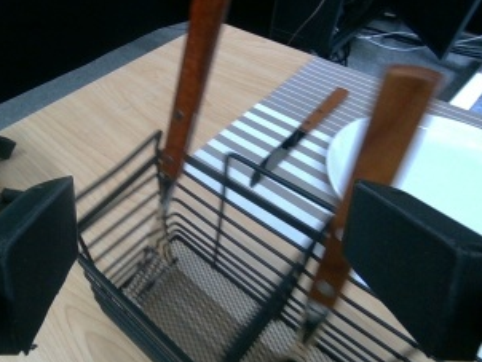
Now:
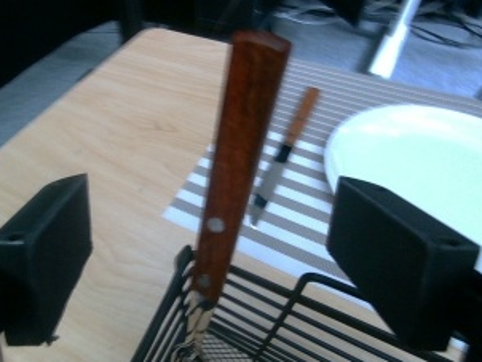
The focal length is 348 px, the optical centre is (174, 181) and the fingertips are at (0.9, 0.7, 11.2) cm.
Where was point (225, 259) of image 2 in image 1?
[182, 143]
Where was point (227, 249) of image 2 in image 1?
[184, 135]
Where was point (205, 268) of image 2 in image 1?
[169, 150]
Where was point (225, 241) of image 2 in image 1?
[183, 127]
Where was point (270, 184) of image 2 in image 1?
[276, 158]
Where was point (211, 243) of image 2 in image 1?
[174, 129]
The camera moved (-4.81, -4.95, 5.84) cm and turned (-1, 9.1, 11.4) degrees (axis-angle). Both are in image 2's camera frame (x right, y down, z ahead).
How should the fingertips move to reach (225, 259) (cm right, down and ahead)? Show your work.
Same point in image 1: (182, 143)
Lens distortion: small
Corrected for the turn = (182, 143) rotated by (1, -9.1, -11.4) degrees = (118, 141)
Parallax in y = 141 - 259 = -118 px
Pixels from centre = 141 - 181 = -40 px
Depth = (focal length * move down - pixels from centre * move ahead) / parallax = (348 * (-4.95) - (-40) * 5.84) / (-118) = (-1722.6 - (-233.6)) / (-118) = -1489 / (-118) = 12.6 cm
Right of the camera = (x - centre x) * depth / focal length = (225 - 174) * 12.6 / 348 = 1.8 cm
Down from the camera = (y - centre y) * depth / focal length = (259 - 181) * 12.6 / 348 = 2.8 cm
From the fingertips = (right, down, depth) - fingertips = (1.8, 2.8, 12.6) - (0.9, 0.7, 11.2) = (0.9, 2.1, 1.4) cm
Between the fingers? no
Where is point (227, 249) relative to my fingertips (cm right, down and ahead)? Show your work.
Same point in image 1: (184, 135)
Lens distortion: small
Corrected for the turn = (184, 135) rotated by (1, -9.1, -11.4) degrees = (119, 133)
Parallax in y = 133 - 249 = -116 px
Pixels from centre = 133 - 181 = -48 px
Depth = (focal length * move down - pixels from centre * move ahead) / parallax = (348 * (-4.95) - (-48) * 5.84) / (-116) = (-1722.6 - (-280.32)) / (-116) = -1442.28 / (-116) = 12.4 cm
Right of the camera = (x - centre x) * depth / focal length = (227 - 174) * 12.4 / 348 = 1.9 cm
Down from the camera = (y - centre y) * depth / focal length = (249 - 181) * 12.4 / 348 = 2.4 cm
From the fingertips = (right, down, depth) - fingertips = (1.9, 2.4, 12.4) - (0.9, 0.7, 11.2) = (1.0, 1.7, 1.2) cm
Between the fingers? no
